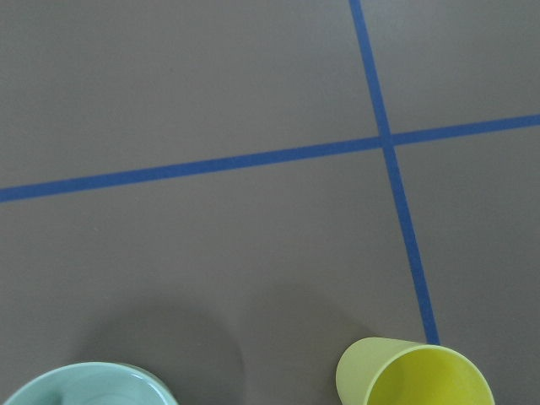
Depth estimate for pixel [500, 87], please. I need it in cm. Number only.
34.1
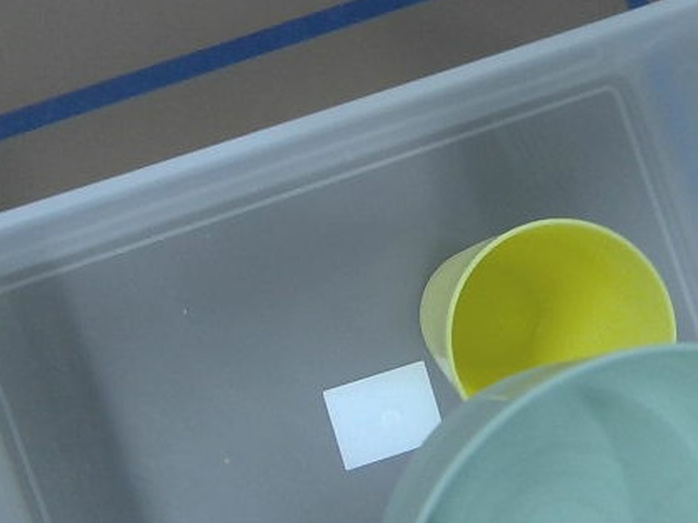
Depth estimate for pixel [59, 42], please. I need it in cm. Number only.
30.8
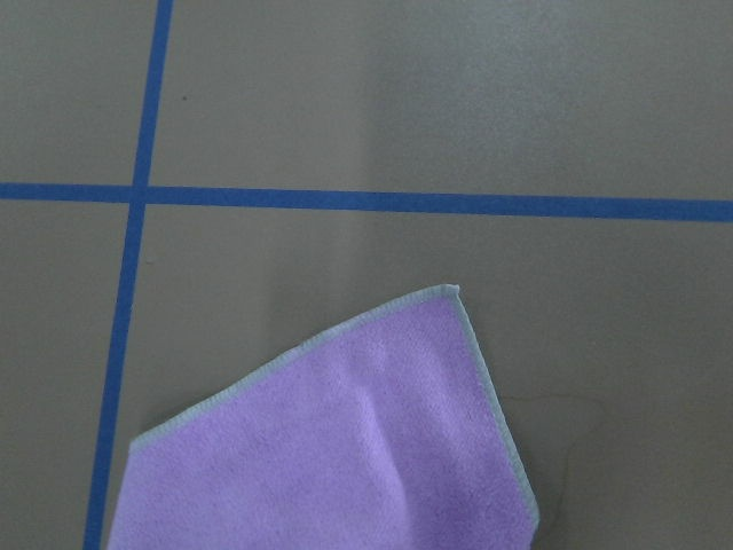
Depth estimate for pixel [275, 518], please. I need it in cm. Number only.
25.5
